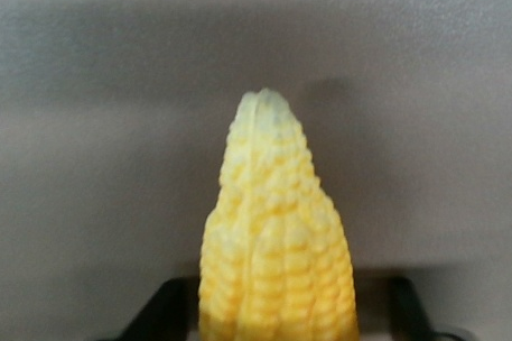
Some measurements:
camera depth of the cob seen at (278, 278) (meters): 0.102
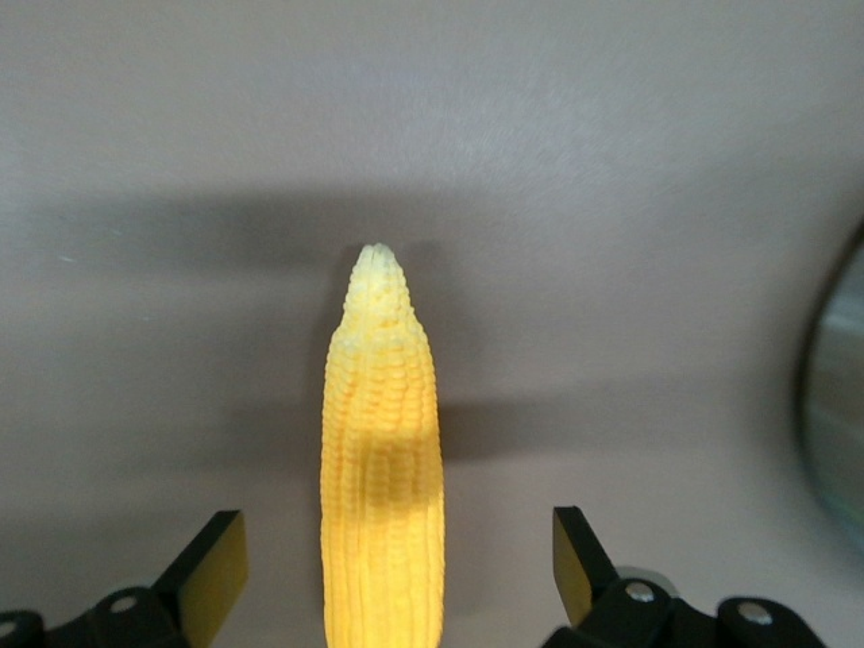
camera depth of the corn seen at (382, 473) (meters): 0.179
